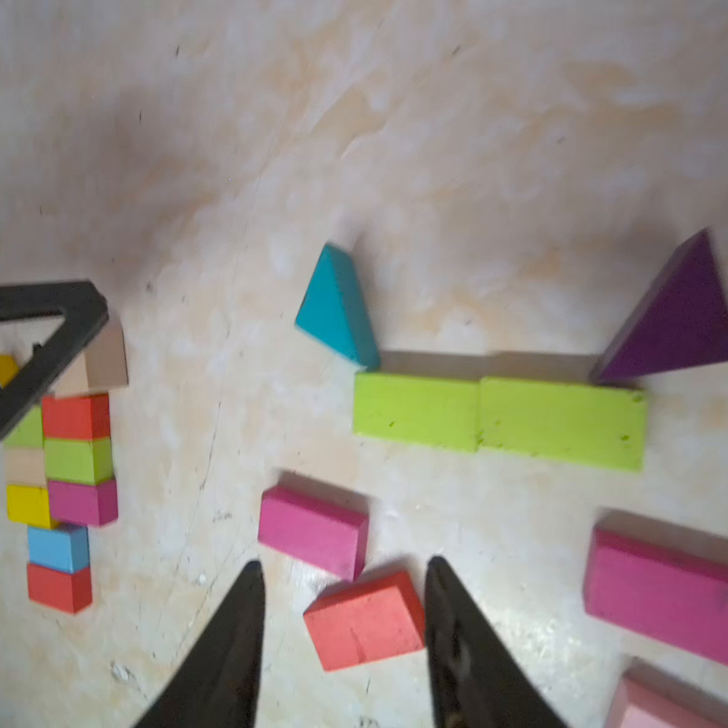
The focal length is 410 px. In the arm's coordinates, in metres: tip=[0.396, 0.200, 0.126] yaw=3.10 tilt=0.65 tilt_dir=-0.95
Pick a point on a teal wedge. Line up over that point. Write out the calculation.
Teal wedge: at (337, 308)
Spot straight below the gripper: (437, 478)
Error right in the image ≈ -0.040 m
Error up in the image ≈ 0.075 m
Image right, in the arm's axes = (cos(yaw), sin(yaw)) = (cos(3.10), sin(3.10)) = (-0.999, 0.042)
Image up, in the arm's axes = (-sin(yaw), cos(yaw)) = (-0.042, -0.999)
Move = error right × image right + error up × image up = -0.040 × (-0.999, 0.042) + 0.075 × (-0.042, -0.999) = (0.037, -0.077) m
Target = tip + move = (0.396, 0.200) + (0.037, -0.077) = (0.433, 0.123) m
Length of the move = √(0.037² + (-0.077)²) = 0.085 m
Lined up before the move (within 0.02 m)? 0.085 ≥ 0.02, so no
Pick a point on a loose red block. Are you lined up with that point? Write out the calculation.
Loose red block: at (365, 620)
Spot straight below the gripper: (437, 478)
Error right in the image ≈ -0.033 m
Error up in the image ≈ -0.067 m
Image right, in the arm's axes = (cos(yaw), sin(yaw)) = (cos(3.10), sin(3.10)) = (-0.999, 0.042)
Image up, in the arm's axes = (-sin(yaw), cos(yaw)) = (-0.042, -0.999)
Move = error right × image right + error up × image up = -0.033 × (-0.999, 0.042) + (-0.067) × (-0.042, -0.999) = (0.036, 0.066) m
Target = tip + move = (0.396, 0.200) + (0.036, 0.066) = (0.432, 0.266) m
Length of the move = √(0.036² + 0.066²) = 0.075 m
Lined up (within 0.02 m)? 0.075 ≥ 0.02, so no
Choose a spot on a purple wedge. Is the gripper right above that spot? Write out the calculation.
Purple wedge: at (677, 322)
Spot straight below the gripper: (437, 478)
Error right in the image ≈ 0.085 m
Error up in the image ≈ 0.064 m
Image right, in the arm's axes = (cos(yaw), sin(yaw)) = (cos(3.10), sin(3.10)) = (-0.999, 0.042)
Image up, in the arm's axes = (-sin(yaw), cos(yaw)) = (-0.042, -0.999)
Move = error right × image right + error up × image up = 0.085 × (-0.999, 0.042) + 0.064 × (-0.042, -0.999) = (-0.088, -0.060) m
Target = tip + move = (0.396, 0.200) + (-0.088, -0.060) = (0.308, 0.140) m
Length of the move = √((-0.088)² + (-0.060)²) = 0.107 m
Lined up (within 0.02 m)? 0.107 ≥ 0.02, so no
